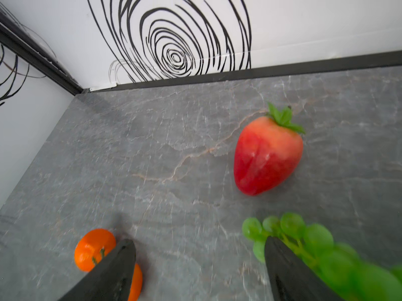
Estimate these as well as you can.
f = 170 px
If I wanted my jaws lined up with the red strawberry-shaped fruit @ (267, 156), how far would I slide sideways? It's 6.1 cm to the right.
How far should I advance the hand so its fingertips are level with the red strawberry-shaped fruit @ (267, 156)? 6.6 cm forward.
